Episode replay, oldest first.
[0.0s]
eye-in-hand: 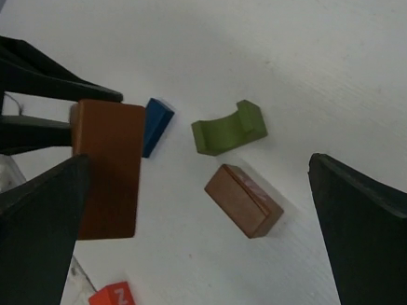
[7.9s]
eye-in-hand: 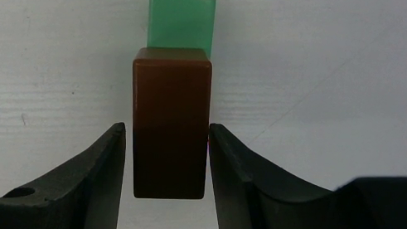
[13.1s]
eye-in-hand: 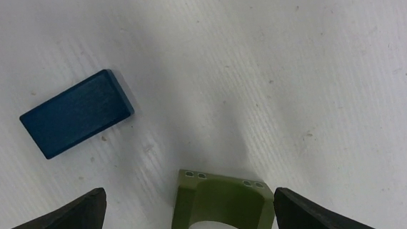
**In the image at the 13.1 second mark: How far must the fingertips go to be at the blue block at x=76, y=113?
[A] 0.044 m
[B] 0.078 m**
B

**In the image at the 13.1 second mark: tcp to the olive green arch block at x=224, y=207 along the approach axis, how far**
0.006 m

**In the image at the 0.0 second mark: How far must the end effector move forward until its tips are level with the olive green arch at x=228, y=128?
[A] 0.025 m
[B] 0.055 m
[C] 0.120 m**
C

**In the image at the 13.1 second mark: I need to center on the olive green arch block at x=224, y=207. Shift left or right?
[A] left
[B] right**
B

